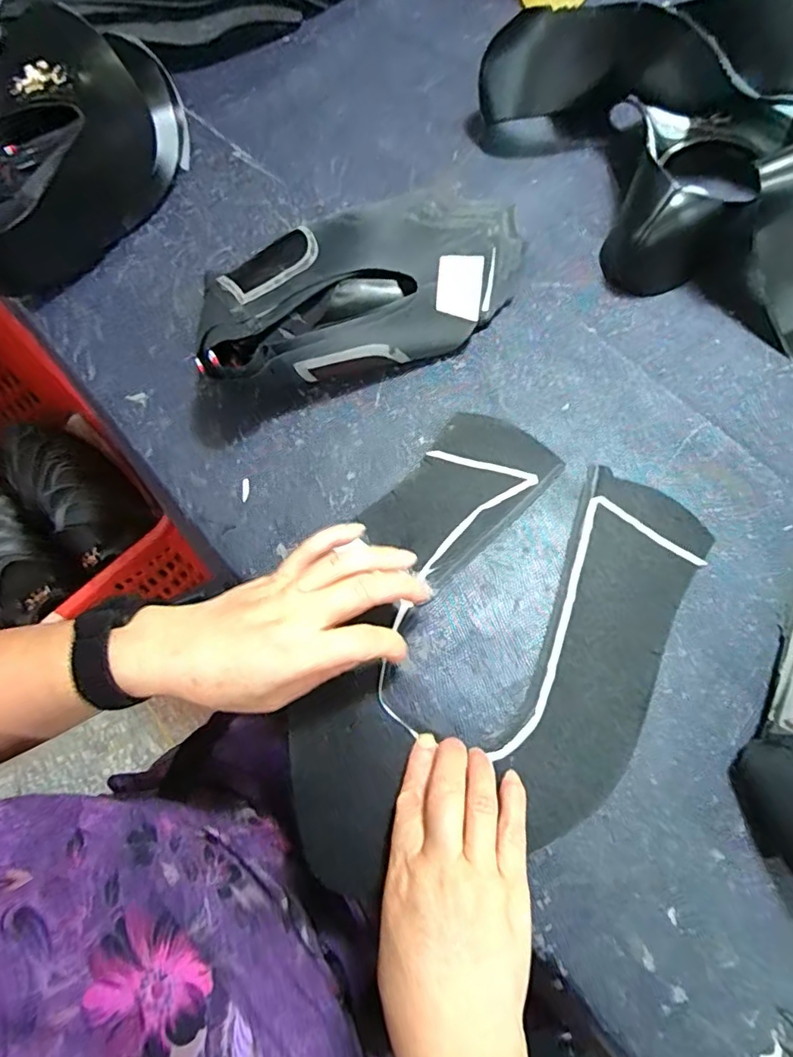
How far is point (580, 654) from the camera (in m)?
0.324
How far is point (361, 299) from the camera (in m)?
0.378
